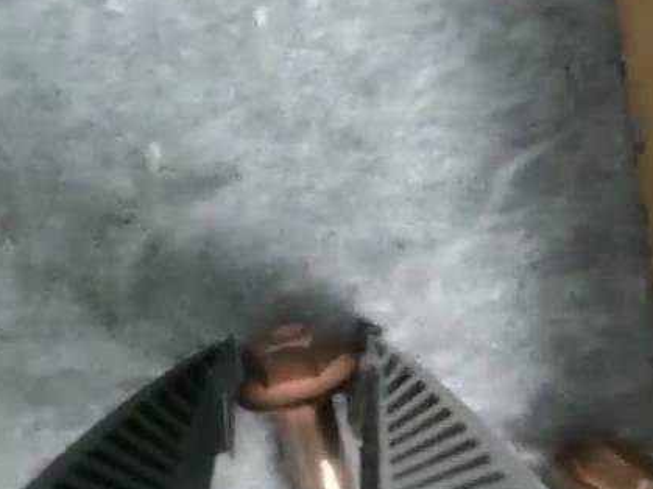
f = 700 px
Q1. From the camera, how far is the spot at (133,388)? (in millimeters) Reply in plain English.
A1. I'd estimate 117 mm.

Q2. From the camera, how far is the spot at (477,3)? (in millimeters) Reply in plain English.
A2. I'd estimate 112 mm.

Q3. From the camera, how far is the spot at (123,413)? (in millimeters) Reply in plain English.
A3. I'd estimate 101 mm.

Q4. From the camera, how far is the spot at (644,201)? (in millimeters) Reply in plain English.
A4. I'd estimate 118 mm.

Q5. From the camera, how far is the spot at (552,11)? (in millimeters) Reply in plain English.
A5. I'd estimate 113 mm.

